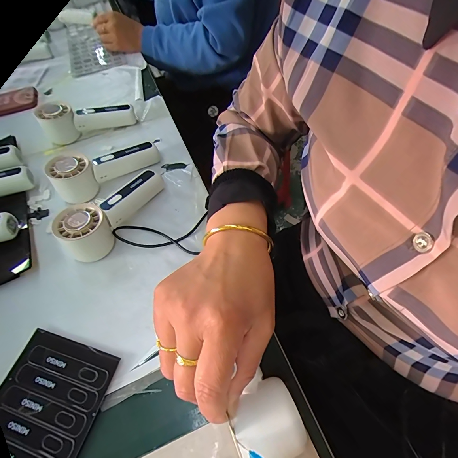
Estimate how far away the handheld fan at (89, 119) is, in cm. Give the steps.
Opposite edges: (35, 117), (137, 121)
Real span ≈ 18.2 cm
Span in the image = √((137 − 35)² + (121 − 117)²) = 102 px
Focal length ≈ 280 px
Distance = focal length × real span ÷ span in the image = 280 × 18.2 ÷ 102 = 50.0 cm
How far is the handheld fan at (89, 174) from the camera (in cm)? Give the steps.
Opposite edges: (46, 176), (160, 157)
Real span ≈ 17.3 cm
Span in the image = √((160 − 46)² + (176 − 157)²) = 116 px
Distance = focal length × real span ÷ span in the image = 280 × 17.3 ÷ 116 = 41.8 cm
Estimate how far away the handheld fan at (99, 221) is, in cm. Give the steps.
Opposite edges: (54, 236), (164, 184)
Real span ≈ 16.2 cm
Span in the image = √((164 − 54)² + (236 − 184)²) = 122 px
Distance = focal length × real span ÷ span in the image = 280 × 16.2 ÷ 122 = 37.2 cm
